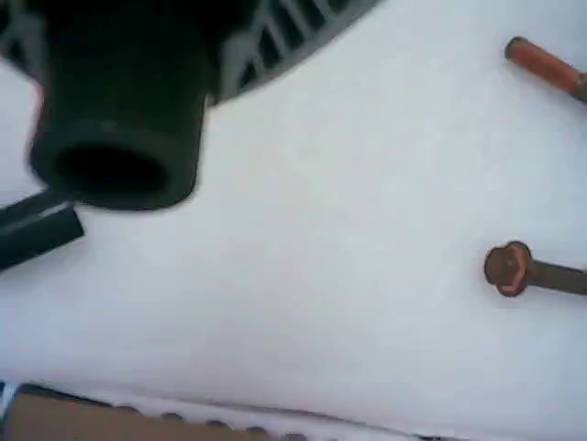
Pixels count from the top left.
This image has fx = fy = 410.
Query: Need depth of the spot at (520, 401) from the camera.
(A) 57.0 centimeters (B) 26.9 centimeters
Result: B
